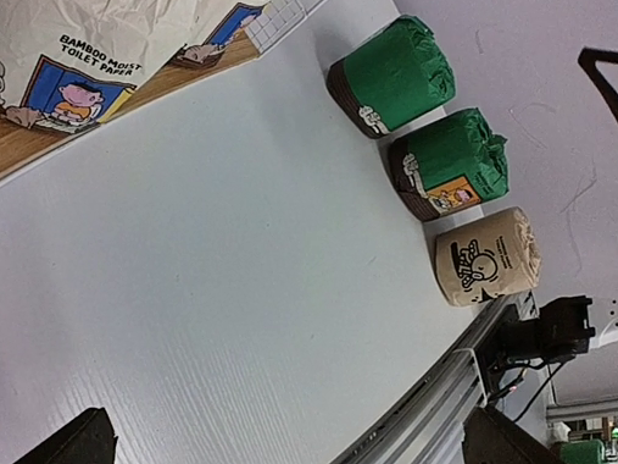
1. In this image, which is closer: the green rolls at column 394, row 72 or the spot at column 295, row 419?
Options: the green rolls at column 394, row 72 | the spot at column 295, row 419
the spot at column 295, row 419
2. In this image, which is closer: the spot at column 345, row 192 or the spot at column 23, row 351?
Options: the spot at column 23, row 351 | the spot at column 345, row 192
the spot at column 23, row 351
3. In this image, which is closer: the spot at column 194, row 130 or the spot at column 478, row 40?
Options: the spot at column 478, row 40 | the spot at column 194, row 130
the spot at column 194, row 130
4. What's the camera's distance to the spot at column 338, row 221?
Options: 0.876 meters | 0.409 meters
0.409 meters
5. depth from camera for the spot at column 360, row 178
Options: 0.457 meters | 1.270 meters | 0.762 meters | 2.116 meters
0.457 meters
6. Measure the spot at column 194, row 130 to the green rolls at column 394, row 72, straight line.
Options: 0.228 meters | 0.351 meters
0.228 meters
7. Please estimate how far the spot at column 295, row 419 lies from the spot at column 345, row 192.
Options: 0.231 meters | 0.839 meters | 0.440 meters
0.231 meters
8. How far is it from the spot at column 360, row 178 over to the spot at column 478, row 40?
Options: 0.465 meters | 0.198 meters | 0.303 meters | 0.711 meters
0.465 meters
